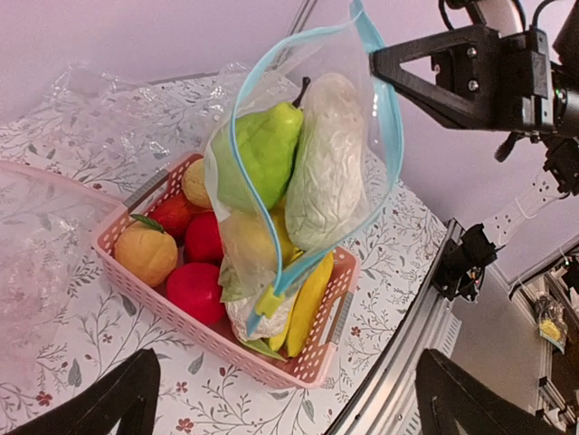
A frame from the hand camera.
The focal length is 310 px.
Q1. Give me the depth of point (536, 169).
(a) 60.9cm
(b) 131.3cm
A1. a

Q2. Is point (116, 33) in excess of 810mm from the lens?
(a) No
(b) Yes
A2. a

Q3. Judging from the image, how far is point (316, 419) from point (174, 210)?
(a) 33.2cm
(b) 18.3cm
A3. a

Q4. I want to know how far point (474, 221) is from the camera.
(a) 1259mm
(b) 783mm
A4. b

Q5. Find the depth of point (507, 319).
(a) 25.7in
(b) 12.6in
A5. a

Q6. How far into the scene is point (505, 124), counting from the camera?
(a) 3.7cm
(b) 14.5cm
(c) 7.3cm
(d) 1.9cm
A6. b

